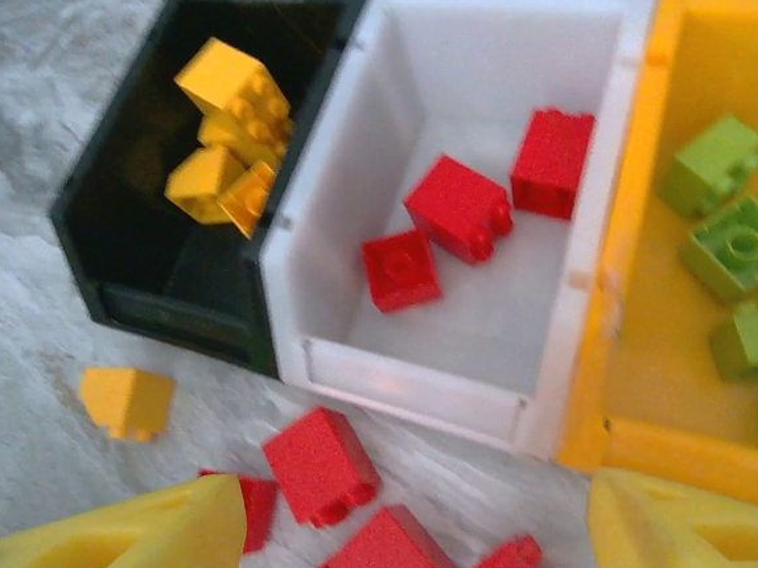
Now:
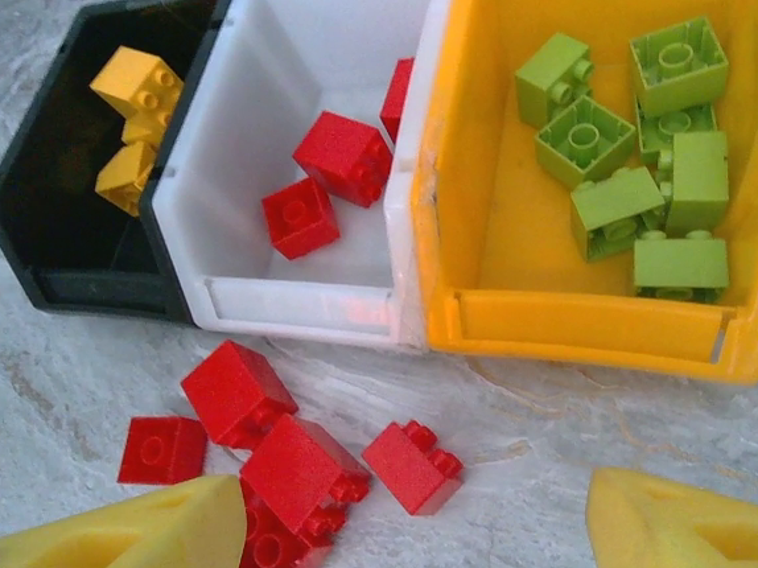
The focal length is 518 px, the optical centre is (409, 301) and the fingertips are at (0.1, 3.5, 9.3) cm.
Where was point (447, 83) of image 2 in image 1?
[635, 188]
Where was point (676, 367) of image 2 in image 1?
out of view
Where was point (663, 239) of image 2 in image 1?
out of view
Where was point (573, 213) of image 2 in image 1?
[724, 331]
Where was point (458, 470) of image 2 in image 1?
out of view
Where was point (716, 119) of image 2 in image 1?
out of view
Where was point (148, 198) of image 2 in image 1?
[255, 249]
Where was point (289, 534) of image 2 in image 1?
out of view
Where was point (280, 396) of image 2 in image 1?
[369, 475]
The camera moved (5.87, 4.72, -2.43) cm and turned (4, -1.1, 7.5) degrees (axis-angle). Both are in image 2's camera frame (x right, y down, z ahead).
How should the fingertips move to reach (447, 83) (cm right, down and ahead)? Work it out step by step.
Same point in image 1: (635, 188)
Lens distortion: small
With the camera's turn undone = (635, 188) rotated by (-4, 1.1, -7.5) degrees = (629, 196)
Shift in x = 629 - 447 = 182 px
Pixels from centre = 629 - 409 = 220 px
Depth = (focal length × move right - pixels from centre × move ahead) / shift = (518 × 5.87 - 220 × (-2.43)) / 182 = (3040.66 - (-534.6)) / 182 = 3575.26 / 182 = 19.6 cm
Right of the camera = (x - centre x) × depth / focal length = (447 - 409) × 19.6 / 518 = 1.4 cm
Down from the camera = (y - centre y) × depth / focal length = (83 - 301) × 19.6 / 518 = -8.2 cm
Offset = (right, down, depth) - fingertips = (1.4, -8.2, 19.6) - (0.1, 3.5, 9.3) = (1.3, -11.7, 10.3) cm
Between the fingers? no
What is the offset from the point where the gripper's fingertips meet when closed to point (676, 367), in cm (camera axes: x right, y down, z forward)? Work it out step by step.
Same point in image 1: out of view, so can't triangulate
Depth ≈ 17.7 cm
Right of the camera = (x - centre x) × depth / focal length = (676 - 409) × 17.7 / 518 = 9.1 cm
Down from the camera = (y - centre y) × depth / focal length = (367 - 301) × 17.7 / 518 = 2.3 cm
Offset = (right, down, depth) - fingertips = (9.1, 2.3, 17.7) - (0.1, 3.5, 9.3) = (9.0, -1.2, 8.4) cm
Between the fingers? no
